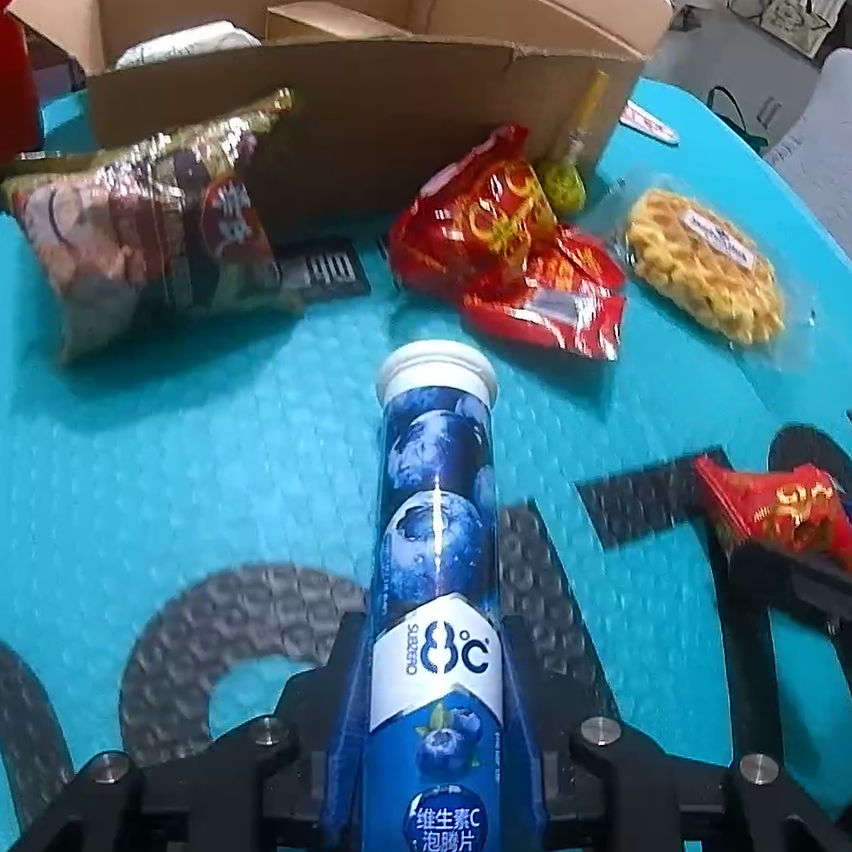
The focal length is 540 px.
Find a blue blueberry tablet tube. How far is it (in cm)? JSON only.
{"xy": [432, 755], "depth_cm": 8.6}
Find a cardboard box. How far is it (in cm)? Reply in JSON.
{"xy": [374, 103], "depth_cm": 14.8}
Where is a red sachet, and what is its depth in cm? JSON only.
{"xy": [794, 512], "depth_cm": 13.2}
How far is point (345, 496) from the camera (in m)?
0.15
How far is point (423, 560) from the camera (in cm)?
10.6
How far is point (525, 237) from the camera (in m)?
0.17
